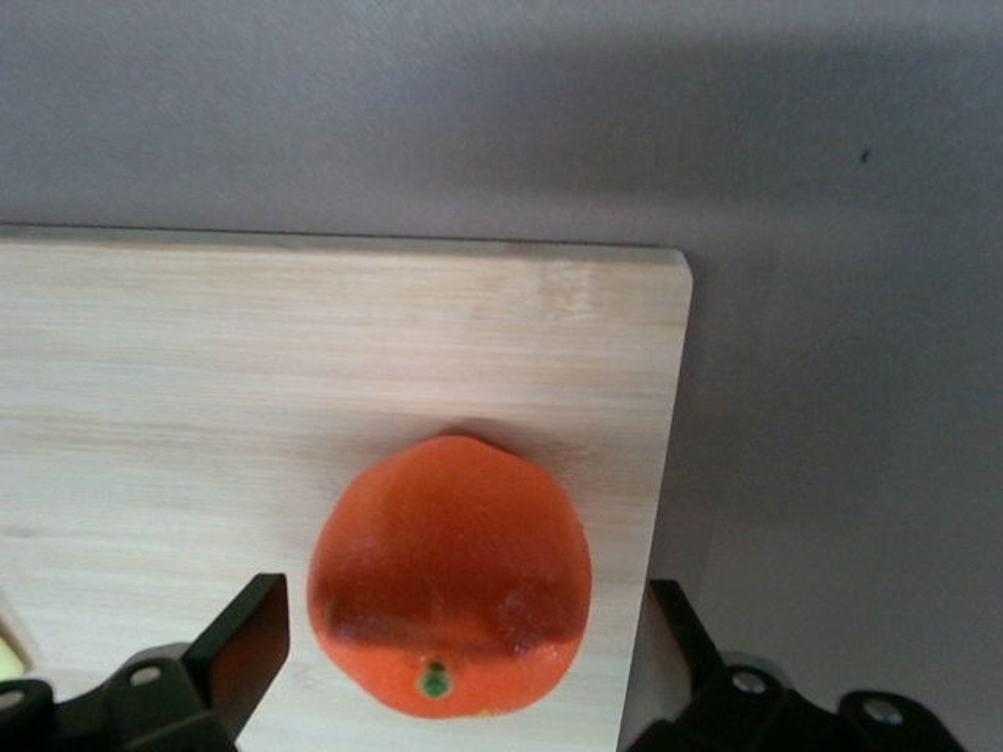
The orange at column 448, row 550 is roughly 0.070 meters across.
The distance from the camera to the orange at column 448, row 550 is 0.136 meters.
